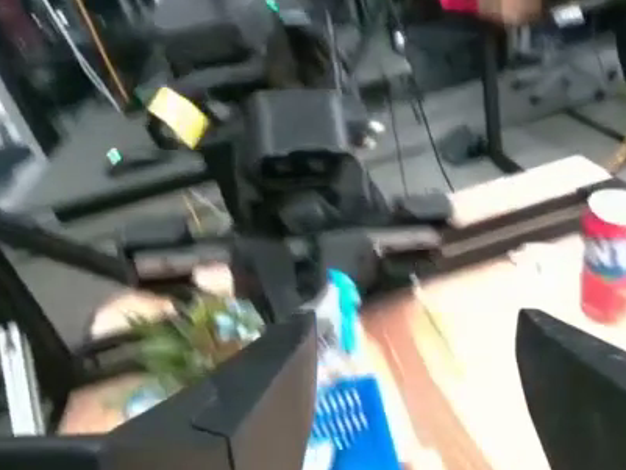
Q1. Quick one: depth of point column 124, row 375?
A1. 61.1 cm or so.

Q2. What distance is point column 317, row 461 from the camera at?
A2. Looks like 41.4 cm.

Q3. At what distance from the camera does point column 186, row 397 appear?
A3. Maybe 7.0 cm.

Q4. For this image, is the camera closer to point column 472, row 422 or not, when compared with point column 184, row 30? Reply YES or NO.
A4. NO

